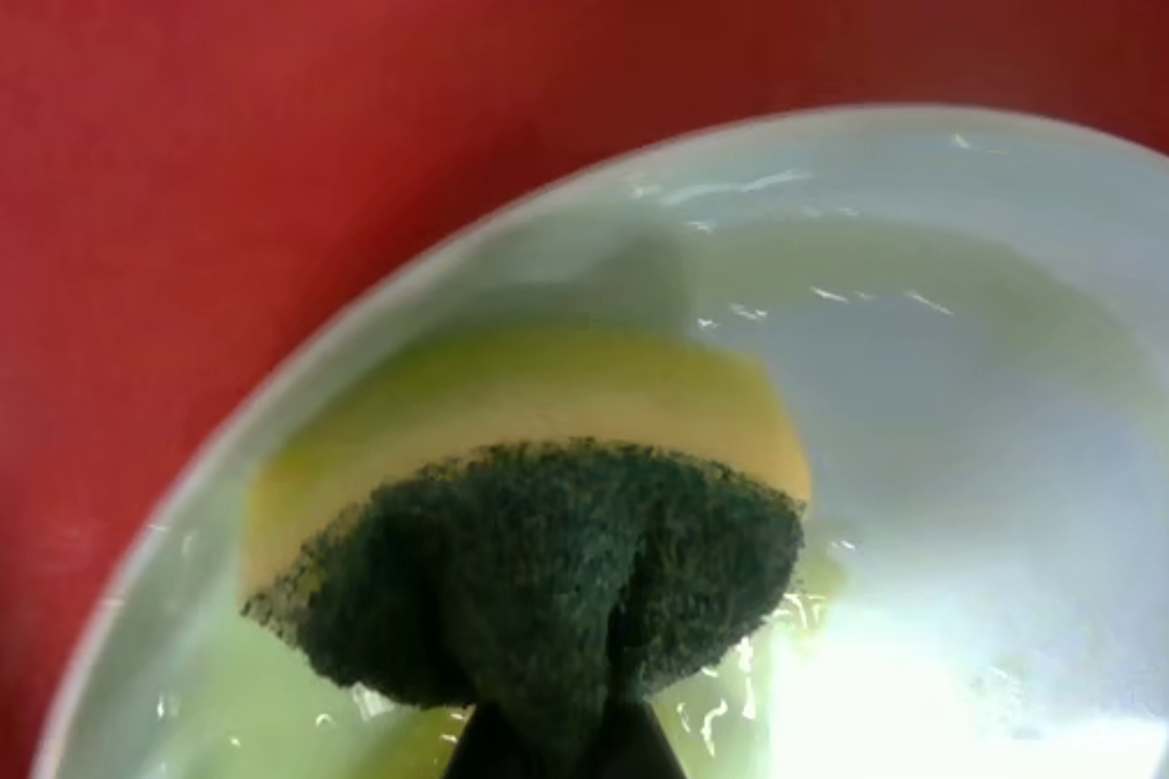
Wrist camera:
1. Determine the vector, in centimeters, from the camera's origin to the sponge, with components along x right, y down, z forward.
(-0.4, 1.2, 7.2)
